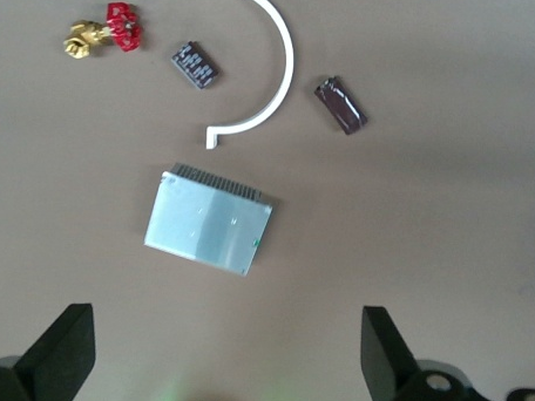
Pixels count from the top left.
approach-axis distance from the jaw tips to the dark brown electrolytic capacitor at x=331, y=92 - 34.2 cm.
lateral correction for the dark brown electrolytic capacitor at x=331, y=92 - Right.
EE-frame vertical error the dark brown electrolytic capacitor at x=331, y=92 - Up 10.5 cm.
